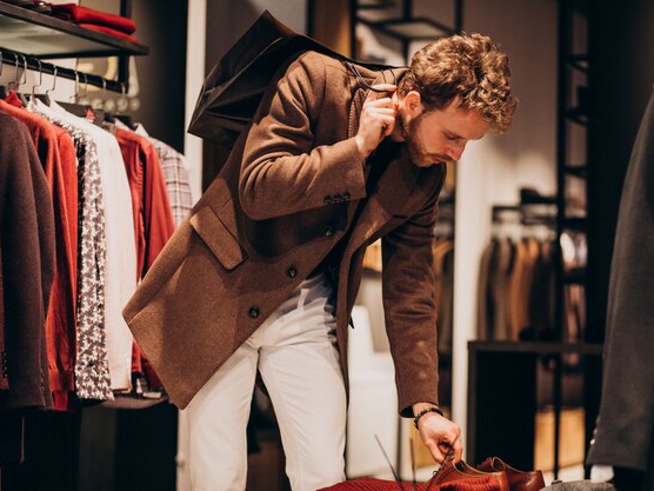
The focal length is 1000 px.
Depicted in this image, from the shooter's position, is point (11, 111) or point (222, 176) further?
point (11, 111)

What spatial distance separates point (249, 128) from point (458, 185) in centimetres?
332

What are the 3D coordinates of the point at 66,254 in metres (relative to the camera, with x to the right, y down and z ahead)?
(-0.78, 0.03, 2.99)

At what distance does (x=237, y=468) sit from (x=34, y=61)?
5.71ft

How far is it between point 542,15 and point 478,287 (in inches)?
60.1

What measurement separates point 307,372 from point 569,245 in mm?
3338

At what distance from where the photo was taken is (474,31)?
5.29 meters

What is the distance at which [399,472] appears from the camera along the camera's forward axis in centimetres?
517

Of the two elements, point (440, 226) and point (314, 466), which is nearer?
point (314, 466)

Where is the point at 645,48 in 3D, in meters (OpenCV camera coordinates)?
(1.59, -0.98, 5.02)

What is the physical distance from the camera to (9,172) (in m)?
2.76

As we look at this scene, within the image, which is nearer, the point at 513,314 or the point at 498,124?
the point at 498,124

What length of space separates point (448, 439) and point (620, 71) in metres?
3.56

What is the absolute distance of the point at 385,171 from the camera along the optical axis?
223 centimetres

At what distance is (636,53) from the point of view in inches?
199

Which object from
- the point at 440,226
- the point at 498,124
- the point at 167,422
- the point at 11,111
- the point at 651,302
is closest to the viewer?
the point at 651,302

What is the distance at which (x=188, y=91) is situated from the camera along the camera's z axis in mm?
4521

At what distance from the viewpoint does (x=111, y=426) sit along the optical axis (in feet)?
13.7

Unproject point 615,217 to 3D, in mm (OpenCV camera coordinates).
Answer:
(1503, -147, 5231)

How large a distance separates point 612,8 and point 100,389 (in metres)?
3.54

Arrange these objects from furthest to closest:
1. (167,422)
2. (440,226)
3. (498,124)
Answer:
1. (440,226)
2. (167,422)
3. (498,124)

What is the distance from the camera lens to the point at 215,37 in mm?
4569

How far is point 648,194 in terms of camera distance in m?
1.46
